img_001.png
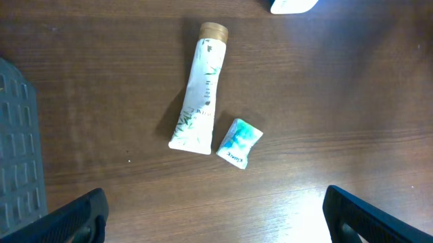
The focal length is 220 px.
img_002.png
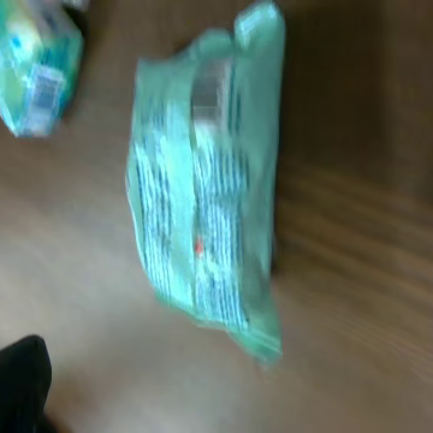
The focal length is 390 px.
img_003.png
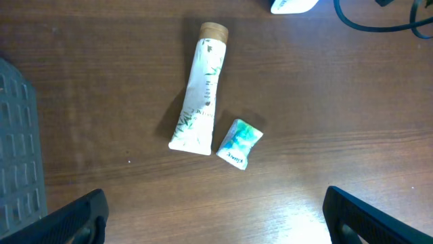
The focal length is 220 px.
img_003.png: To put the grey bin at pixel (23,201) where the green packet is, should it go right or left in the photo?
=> Right
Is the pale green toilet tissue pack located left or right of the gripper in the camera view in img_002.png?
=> Left
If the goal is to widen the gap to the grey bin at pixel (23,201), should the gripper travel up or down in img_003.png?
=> Up
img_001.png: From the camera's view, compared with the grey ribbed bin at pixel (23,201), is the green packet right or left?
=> Right
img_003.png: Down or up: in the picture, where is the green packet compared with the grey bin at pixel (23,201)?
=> Up
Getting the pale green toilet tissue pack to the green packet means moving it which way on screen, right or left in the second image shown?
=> Left
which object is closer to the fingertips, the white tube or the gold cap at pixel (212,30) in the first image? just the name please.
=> The white tube
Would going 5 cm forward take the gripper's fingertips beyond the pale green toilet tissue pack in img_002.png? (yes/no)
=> No
